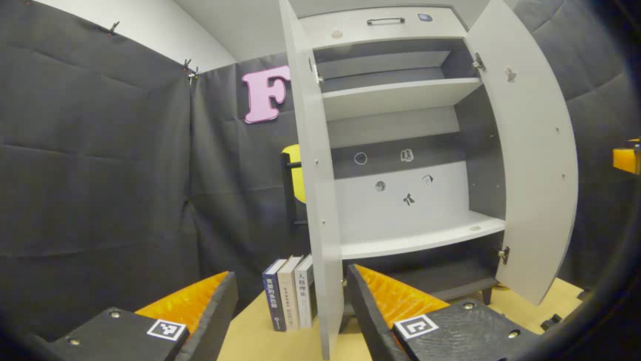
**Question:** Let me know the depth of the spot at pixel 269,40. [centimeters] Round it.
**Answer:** Around 232 cm

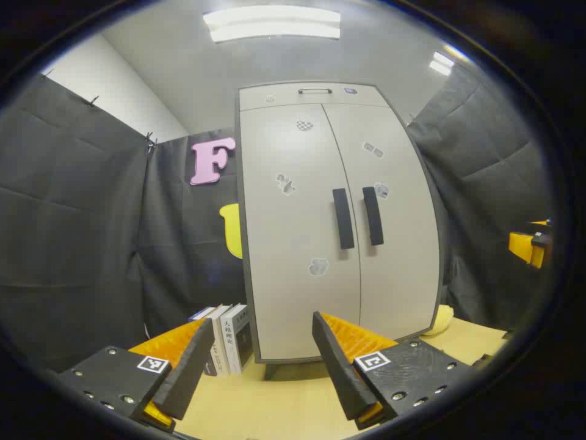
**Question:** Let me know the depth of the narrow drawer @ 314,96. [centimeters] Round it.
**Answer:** Around 55 cm

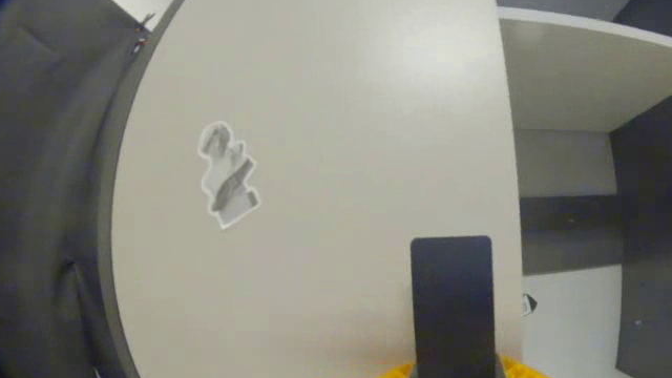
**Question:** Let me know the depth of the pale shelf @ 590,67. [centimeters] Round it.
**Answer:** Around 24 cm

